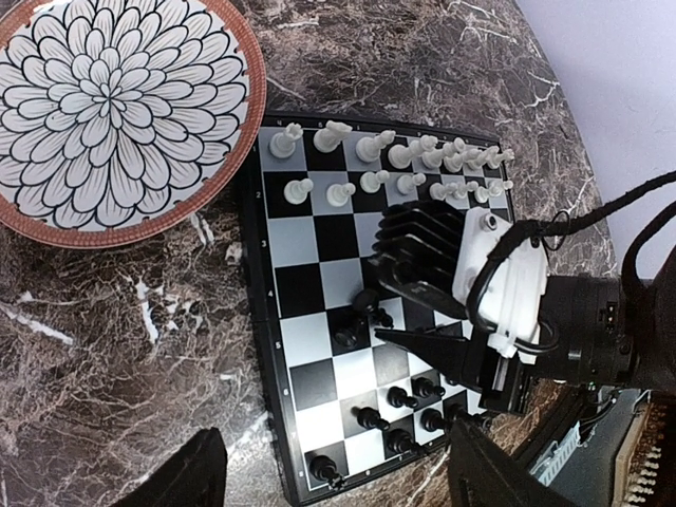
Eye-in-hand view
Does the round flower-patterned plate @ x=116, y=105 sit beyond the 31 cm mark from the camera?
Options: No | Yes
No

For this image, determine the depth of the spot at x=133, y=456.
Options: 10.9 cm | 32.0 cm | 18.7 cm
18.7 cm

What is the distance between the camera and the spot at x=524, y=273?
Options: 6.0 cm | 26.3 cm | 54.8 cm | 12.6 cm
12.6 cm

